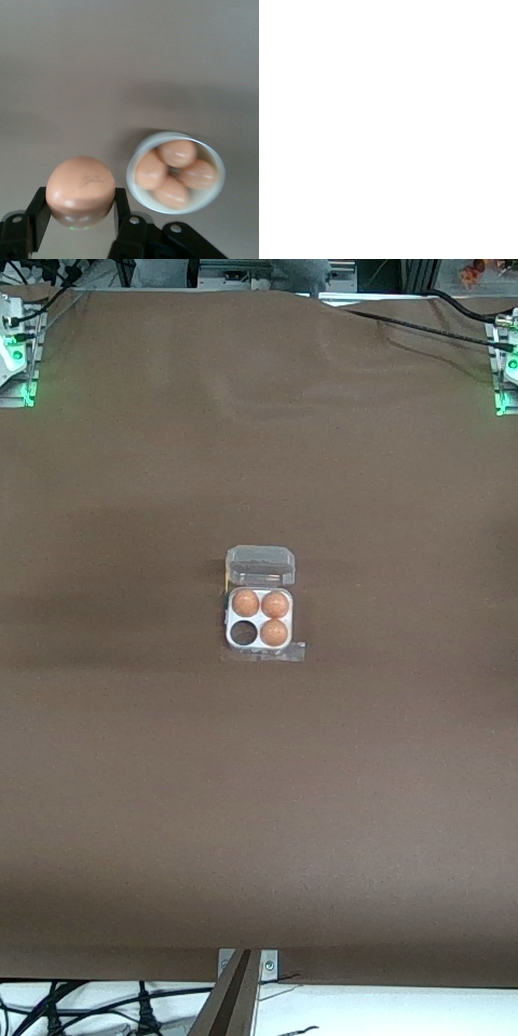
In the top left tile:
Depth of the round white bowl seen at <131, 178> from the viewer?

13.1 inches

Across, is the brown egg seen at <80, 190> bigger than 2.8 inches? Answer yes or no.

no

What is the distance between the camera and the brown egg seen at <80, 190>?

5.3 inches

